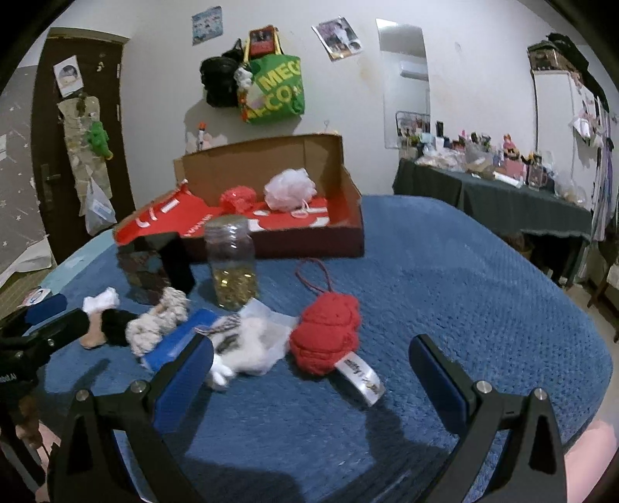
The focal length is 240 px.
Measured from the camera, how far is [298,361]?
13.7cm

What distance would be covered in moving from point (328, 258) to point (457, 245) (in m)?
0.189

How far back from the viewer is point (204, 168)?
0.453m

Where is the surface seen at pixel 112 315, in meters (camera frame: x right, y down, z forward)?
(-0.178, 0.042, 0.156)

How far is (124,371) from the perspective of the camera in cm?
13.5

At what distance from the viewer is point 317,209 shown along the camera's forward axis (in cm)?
42.6

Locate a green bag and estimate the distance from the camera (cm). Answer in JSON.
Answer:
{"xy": [276, 90], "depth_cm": 90.4}

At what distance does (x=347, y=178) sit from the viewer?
34.1cm

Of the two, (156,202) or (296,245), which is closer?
(296,245)

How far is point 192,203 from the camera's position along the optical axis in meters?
0.460

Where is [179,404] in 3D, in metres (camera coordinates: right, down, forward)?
(-0.049, 0.051, 0.069)

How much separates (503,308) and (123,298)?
1.359ft

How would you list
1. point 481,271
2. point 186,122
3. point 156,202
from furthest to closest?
1. point 186,122
2. point 156,202
3. point 481,271

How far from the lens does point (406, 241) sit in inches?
11.87

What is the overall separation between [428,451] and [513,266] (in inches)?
10.40

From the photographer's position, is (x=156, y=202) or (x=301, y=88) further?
(x=301, y=88)

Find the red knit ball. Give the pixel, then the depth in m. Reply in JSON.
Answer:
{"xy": [325, 337], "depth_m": 0.138}

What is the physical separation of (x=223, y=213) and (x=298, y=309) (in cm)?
33.2

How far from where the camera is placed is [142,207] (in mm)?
331
